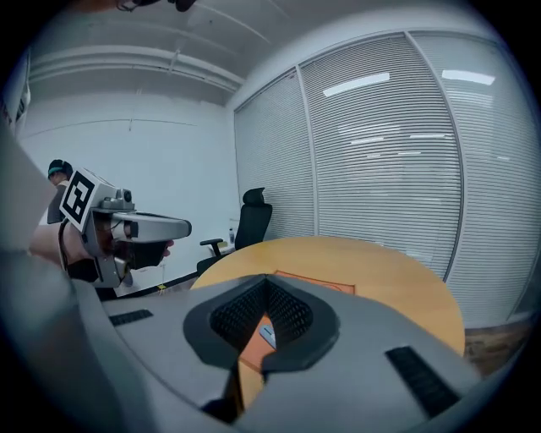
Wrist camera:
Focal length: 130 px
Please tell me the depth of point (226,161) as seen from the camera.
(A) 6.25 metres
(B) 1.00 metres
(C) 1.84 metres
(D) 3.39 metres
C
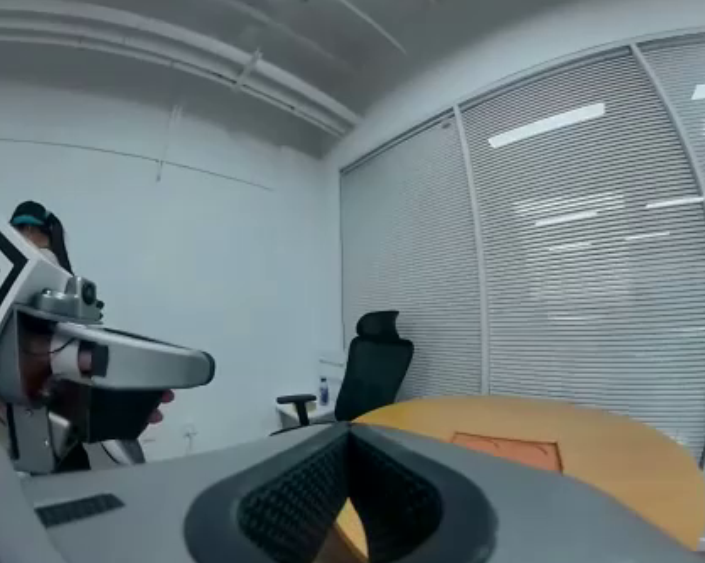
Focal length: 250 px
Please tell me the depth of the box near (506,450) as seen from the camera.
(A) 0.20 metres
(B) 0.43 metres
B
